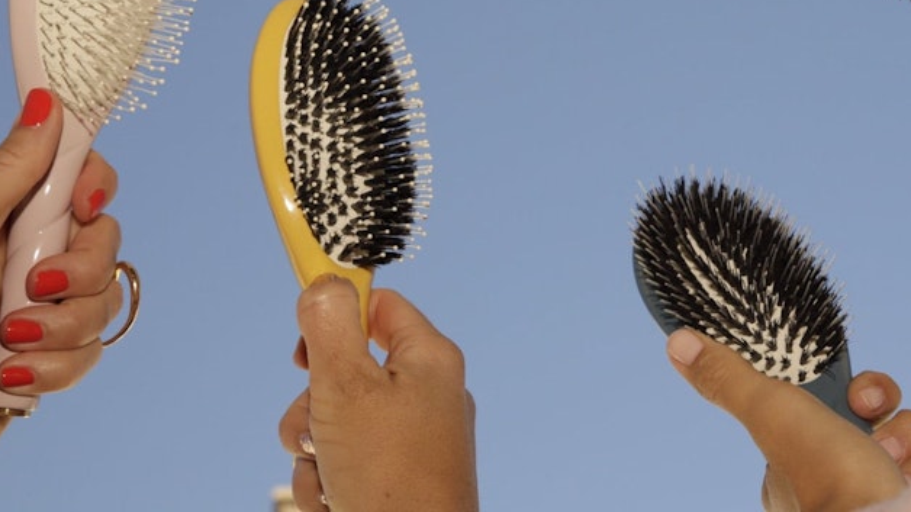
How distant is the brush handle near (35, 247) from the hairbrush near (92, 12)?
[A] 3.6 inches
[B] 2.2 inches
[A] 3.6 inches
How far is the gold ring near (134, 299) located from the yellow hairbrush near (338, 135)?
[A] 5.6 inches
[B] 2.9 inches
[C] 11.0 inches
[A] 5.6 inches
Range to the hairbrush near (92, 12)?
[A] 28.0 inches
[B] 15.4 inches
[A] 28.0 inches
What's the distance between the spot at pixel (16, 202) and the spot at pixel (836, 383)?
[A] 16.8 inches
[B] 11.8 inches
[B] 11.8 inches
